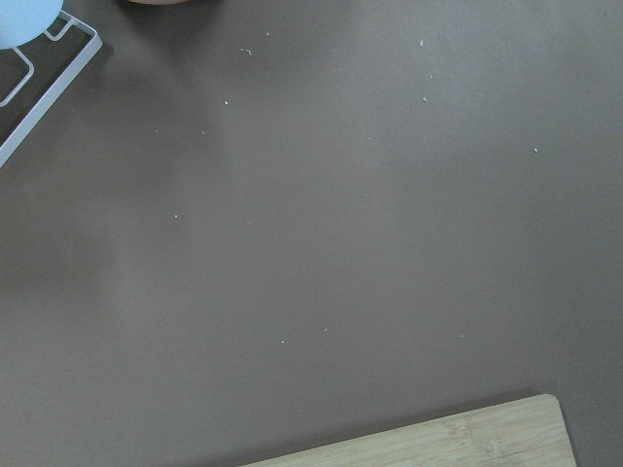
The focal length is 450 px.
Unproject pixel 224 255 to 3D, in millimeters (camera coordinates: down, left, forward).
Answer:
(16, 70, 364)

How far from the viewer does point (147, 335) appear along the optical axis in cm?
34.6

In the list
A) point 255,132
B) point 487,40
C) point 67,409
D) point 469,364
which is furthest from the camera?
point 487,40

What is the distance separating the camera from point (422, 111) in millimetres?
408

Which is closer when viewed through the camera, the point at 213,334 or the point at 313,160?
the point at 213,334

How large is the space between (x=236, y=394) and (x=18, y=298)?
181 millimetres

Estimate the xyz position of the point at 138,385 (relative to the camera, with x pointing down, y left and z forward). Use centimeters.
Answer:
(11.2, 12.9, 33.7)

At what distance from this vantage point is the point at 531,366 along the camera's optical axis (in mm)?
368

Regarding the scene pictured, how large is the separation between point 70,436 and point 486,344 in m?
0.324

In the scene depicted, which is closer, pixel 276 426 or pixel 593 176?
pixel 276 426

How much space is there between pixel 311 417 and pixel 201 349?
99 mm

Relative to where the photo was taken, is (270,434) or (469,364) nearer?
(270,434)

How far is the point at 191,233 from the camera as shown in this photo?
365 millimetres

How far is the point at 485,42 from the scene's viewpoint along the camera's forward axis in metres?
0.429

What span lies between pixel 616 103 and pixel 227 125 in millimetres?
368

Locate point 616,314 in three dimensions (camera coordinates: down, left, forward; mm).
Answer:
(68, -261, 385)

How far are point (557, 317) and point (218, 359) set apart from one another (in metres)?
0.281

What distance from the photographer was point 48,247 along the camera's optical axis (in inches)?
13.89

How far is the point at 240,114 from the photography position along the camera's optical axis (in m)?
0.391

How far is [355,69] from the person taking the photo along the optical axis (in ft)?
1.345

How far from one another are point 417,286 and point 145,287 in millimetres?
218

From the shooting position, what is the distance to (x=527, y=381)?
365mm

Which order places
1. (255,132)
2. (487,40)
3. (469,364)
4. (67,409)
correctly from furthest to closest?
1. (487,40)
2. (255,132)
3. (469,364)
4. (67,409)
